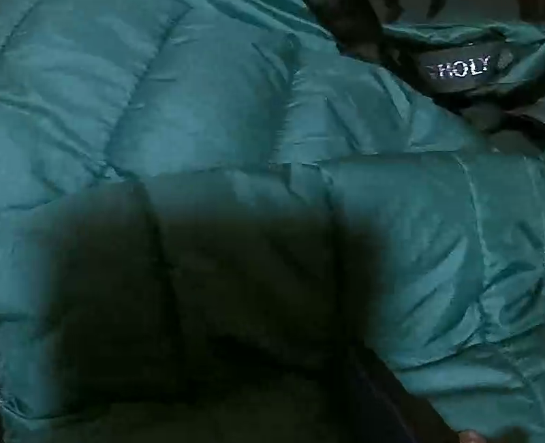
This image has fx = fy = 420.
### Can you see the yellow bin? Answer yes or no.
No.

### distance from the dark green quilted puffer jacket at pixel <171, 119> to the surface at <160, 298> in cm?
6.6 centimetres.

